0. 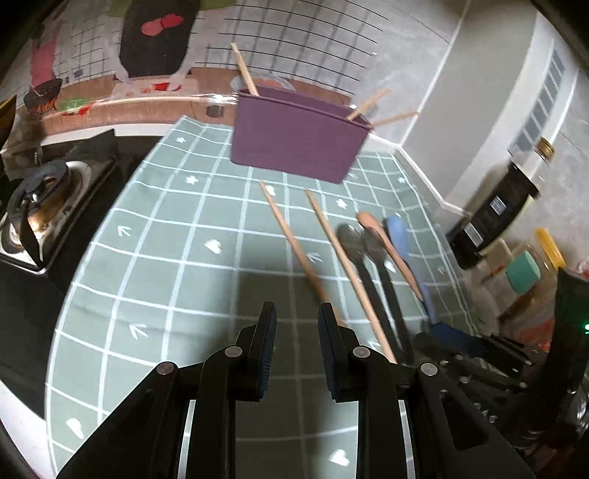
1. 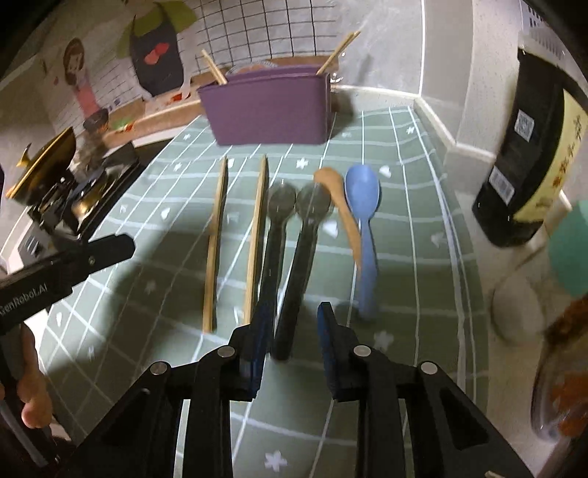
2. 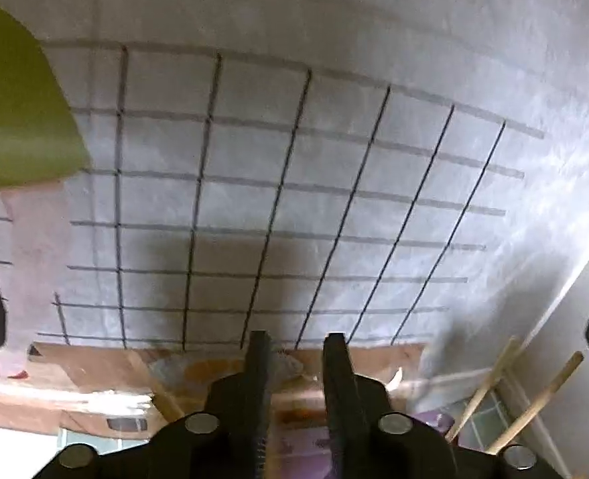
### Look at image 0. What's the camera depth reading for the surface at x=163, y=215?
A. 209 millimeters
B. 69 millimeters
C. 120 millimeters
A. 209 millimeters

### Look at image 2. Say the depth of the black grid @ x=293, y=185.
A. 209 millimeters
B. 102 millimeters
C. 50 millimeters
A. 209 millimeters

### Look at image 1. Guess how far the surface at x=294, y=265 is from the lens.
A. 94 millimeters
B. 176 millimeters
B. 176 millimeters

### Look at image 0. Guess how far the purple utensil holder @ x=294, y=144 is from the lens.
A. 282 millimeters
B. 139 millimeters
A. 282 millimeters

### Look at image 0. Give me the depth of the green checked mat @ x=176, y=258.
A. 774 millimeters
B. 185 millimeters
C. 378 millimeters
B. 185 millimeters

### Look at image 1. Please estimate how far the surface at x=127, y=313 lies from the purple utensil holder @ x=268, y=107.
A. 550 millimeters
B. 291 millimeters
B. 291 millimeters

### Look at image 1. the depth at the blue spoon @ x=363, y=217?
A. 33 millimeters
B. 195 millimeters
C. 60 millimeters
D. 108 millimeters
B. 195 millimeters

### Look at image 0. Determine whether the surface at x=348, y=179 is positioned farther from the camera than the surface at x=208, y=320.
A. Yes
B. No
A. Yes

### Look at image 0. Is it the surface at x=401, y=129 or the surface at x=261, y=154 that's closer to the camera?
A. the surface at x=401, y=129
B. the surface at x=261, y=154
B. the surface at x=261, y=154

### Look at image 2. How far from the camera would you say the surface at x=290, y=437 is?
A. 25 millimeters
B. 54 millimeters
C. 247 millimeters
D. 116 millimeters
C. 247 millimeters

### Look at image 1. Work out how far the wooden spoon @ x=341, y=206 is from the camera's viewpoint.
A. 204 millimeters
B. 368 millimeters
A. 204 millimeters

